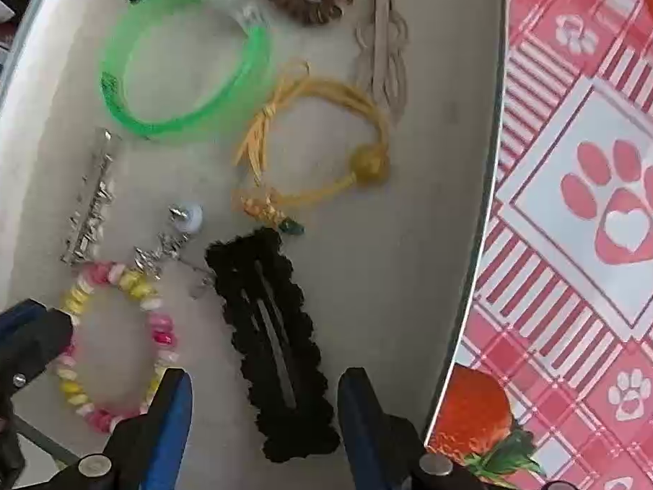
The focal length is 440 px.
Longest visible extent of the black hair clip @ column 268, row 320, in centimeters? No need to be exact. 8
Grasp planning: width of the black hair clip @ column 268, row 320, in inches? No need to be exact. 1
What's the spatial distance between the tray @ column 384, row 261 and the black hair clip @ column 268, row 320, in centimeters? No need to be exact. 4
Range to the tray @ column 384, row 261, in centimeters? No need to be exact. 14
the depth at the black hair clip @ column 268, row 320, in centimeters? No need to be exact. 15
